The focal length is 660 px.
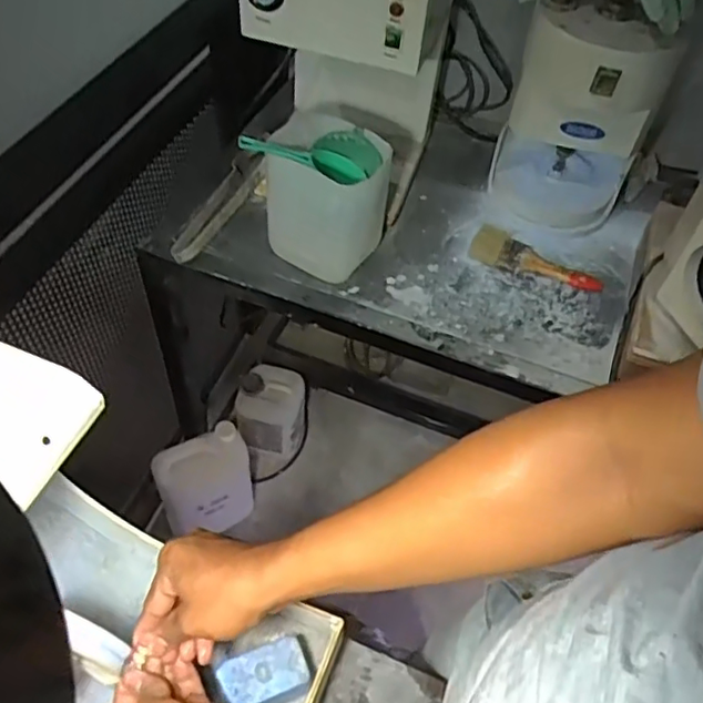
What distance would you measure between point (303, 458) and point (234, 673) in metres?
0.919

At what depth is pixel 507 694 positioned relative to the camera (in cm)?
33.8

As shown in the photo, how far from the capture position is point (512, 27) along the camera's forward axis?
1.140 m

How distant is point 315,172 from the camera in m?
0.848

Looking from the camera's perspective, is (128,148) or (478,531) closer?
(478,531)

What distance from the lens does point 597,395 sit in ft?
1.264

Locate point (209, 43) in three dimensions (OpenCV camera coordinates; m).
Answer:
(-0.227, -0.490, 1.057)

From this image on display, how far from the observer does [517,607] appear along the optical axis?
0.557m

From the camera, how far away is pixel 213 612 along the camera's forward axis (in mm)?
473

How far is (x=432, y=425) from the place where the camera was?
1.462m

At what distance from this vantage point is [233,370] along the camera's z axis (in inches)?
58.01

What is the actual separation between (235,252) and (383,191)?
232mm

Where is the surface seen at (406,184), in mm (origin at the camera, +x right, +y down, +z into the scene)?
(90, -273, 1085)

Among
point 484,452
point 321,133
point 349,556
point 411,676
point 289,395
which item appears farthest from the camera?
point 289,395

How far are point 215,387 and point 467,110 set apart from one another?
30.33 inches

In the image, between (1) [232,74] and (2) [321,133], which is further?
(1) [232,74]

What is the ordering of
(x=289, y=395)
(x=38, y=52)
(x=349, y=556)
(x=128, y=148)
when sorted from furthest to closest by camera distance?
(x=289, y=395) > (x=128, y=148) > (x=38, y=52) > (x=349, y=556)

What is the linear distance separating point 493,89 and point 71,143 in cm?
74.3

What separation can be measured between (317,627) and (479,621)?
154 millimetres

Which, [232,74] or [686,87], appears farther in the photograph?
[232,74]

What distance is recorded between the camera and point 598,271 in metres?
1.001

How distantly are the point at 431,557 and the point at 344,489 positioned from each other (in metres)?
1.131

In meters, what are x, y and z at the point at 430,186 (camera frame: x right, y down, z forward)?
(0.133, -0.277, 1.117)
